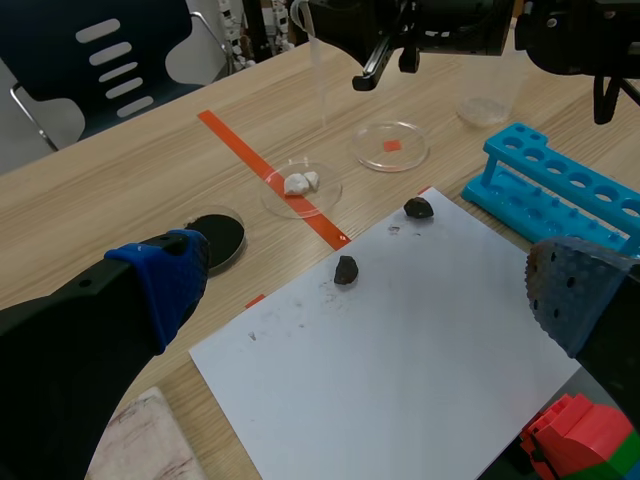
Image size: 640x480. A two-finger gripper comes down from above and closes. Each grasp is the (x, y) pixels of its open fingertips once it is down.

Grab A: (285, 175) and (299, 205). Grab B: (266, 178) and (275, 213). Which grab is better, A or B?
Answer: A

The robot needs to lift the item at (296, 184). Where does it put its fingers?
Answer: [[296, 170], [310, 203]]

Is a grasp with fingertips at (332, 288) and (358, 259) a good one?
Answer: Yes

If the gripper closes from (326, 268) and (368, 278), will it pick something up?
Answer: Yes

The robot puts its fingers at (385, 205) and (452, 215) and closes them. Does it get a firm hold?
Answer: Yes

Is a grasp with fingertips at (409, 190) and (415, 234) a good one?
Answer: Yes

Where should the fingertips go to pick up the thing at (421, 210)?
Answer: [[398, 210], [438, 212]]

